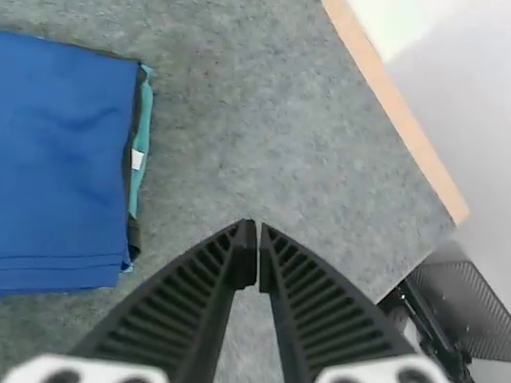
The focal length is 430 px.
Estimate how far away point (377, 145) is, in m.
0.45
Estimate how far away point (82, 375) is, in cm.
7.1
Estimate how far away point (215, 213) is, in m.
0.36
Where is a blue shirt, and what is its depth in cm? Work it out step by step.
Location: (42, 162)
Endpoints: (61, 43), (61, 291)
Apparent size = 291 - 43 = 248 px
True size: about 15.9 cm
Distance = focal length * true size / apparent size = 430 * 15.9 / 248 = 27.6 cm
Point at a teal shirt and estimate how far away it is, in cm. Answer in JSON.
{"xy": [140, 158], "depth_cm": 31.5}
